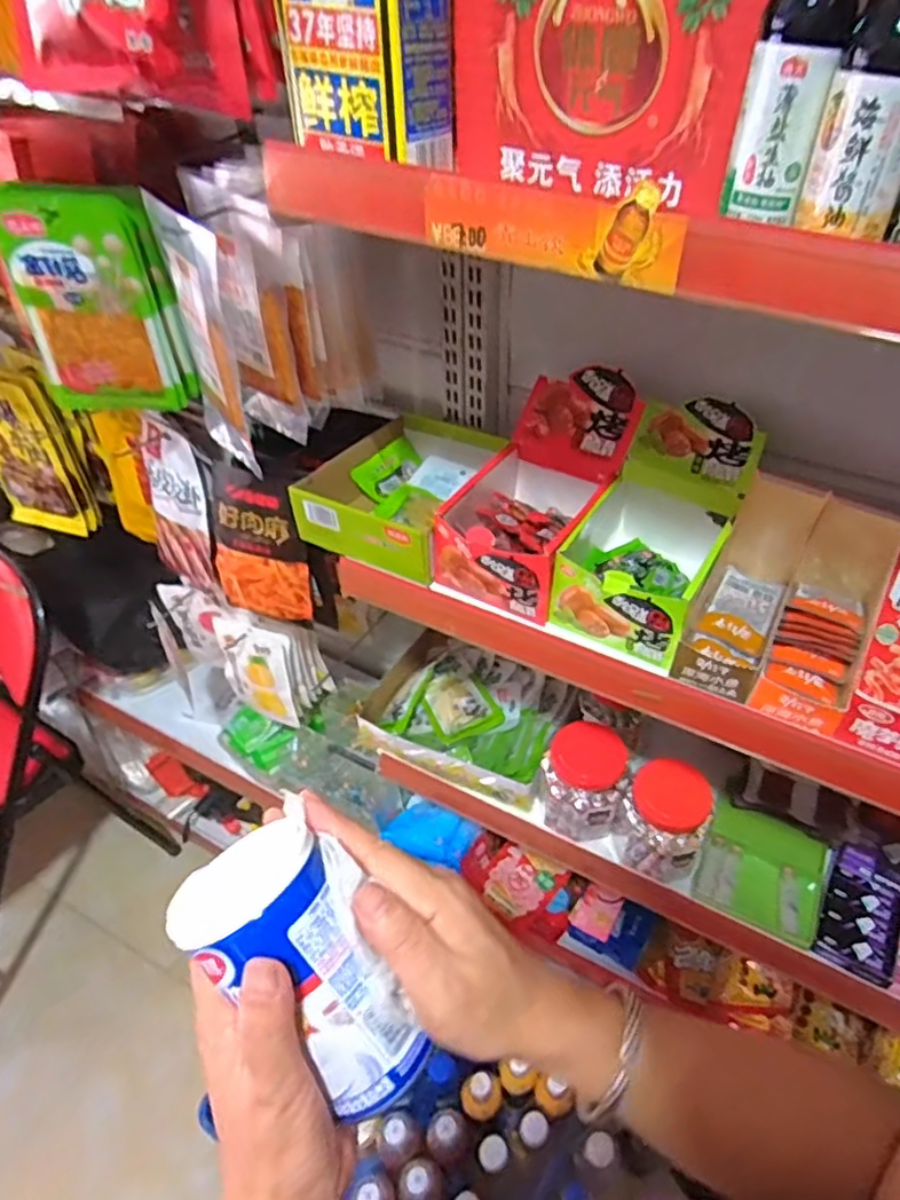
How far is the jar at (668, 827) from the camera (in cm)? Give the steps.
Edge pixels: (667, 757), (667, 882)
Actual size: about 14.3 cm
Size in the image = 882 - 757 = 125 px
Focal length: about 690 px
Depth = focal length * actual size / size in the image = 690 * 14.3 / 125 = 78.9 cm
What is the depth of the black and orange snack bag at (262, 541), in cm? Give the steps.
Edge pixels: (250, 473), (269, 617)
Actual size: about 17.3 cm
Size in the image = sqrt((269 - 250)^2 + (617 - 473)^2) = 145 px
Depth = focal length * actual size / size in the image = 690 * 17.3 / 145 = 82.3 cm
